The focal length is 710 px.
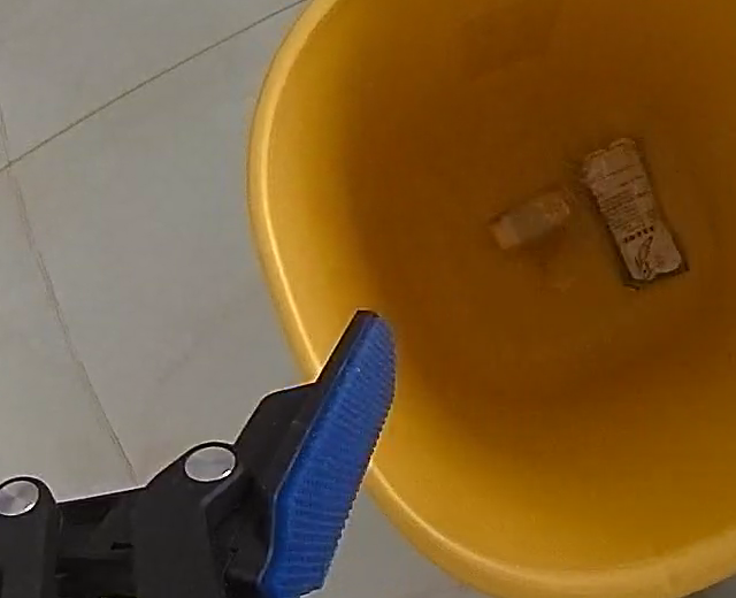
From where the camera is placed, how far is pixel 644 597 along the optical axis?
0.633 ft

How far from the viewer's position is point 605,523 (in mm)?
229

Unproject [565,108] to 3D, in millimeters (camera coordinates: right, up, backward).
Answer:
(113, 110, -387)

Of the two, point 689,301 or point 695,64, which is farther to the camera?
point 689,301

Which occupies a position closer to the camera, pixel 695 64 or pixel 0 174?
pixel 695 64

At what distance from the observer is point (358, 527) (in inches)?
23.44

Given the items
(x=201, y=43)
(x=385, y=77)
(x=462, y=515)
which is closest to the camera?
(x=462, y=515)

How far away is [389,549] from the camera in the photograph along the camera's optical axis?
593 millimetres

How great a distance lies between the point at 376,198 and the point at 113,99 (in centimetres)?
38.3

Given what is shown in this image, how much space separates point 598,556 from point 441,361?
178 mm

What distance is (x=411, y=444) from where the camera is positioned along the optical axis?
0.247 metres

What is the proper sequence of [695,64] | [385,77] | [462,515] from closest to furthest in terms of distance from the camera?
[462,515] < [385,77] < [695,64]

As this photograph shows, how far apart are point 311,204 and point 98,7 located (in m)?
0.500

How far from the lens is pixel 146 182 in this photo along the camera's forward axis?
606 millimetres

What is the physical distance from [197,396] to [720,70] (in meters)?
0.491

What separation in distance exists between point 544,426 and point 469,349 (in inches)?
2.62

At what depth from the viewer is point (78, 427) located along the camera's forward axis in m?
0.628

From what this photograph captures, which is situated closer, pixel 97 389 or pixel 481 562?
pixel 481 562

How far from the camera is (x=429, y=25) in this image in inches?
9.77

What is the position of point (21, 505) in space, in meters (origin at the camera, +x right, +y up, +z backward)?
(-0.046, -0.028, -0.082)

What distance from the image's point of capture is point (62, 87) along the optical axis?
0.615m

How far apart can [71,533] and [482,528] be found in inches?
6.33

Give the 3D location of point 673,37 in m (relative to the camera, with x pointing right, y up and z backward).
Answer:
(0.138, 0.119, -0.284)
